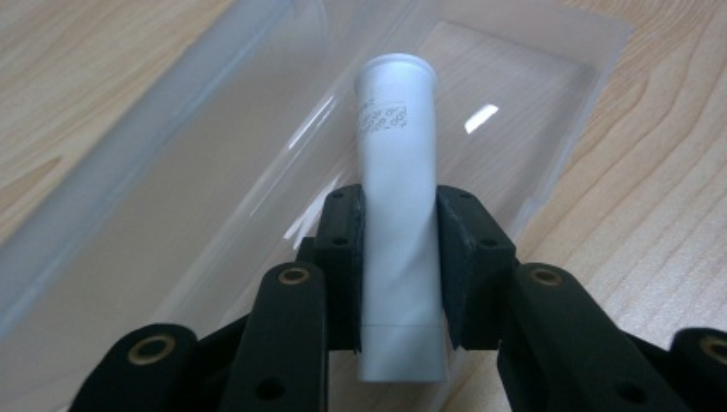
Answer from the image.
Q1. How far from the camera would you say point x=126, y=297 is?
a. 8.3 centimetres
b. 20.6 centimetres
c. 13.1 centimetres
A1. c

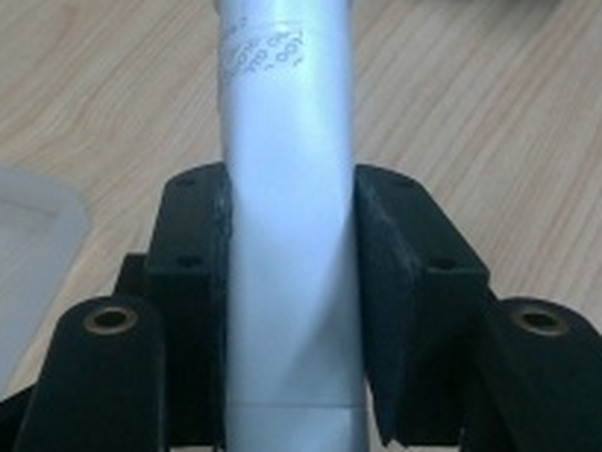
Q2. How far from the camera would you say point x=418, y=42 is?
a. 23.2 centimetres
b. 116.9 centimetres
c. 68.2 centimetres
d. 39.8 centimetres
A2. a

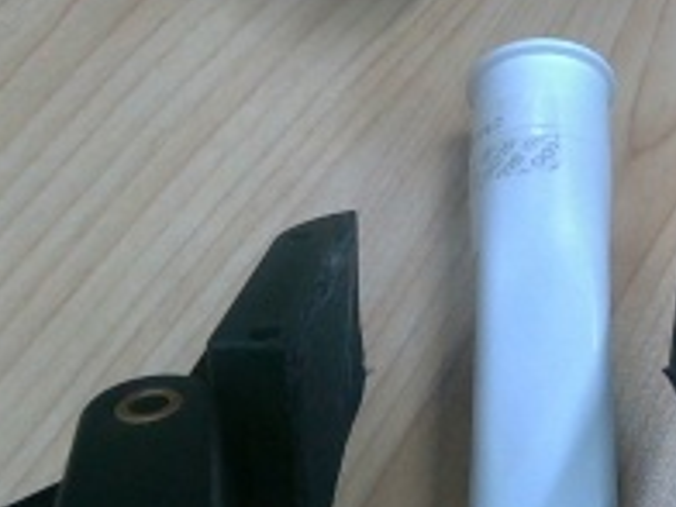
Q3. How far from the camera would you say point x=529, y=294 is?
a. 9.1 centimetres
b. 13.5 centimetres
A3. a

